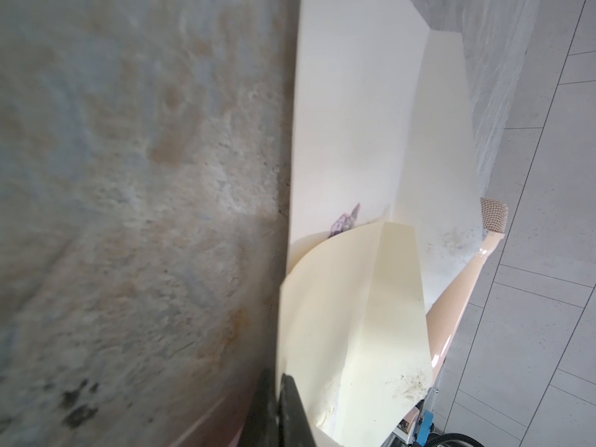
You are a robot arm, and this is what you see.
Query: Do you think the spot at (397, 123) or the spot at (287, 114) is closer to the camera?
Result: The spot at (287, 114)
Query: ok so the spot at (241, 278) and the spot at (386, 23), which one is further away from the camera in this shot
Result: The spot at (386, 23)
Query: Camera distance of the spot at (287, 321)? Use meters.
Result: About 0.093 metres
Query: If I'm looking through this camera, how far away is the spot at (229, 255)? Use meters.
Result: About 0.076 metres
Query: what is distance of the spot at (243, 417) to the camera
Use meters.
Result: About 0.098 metres
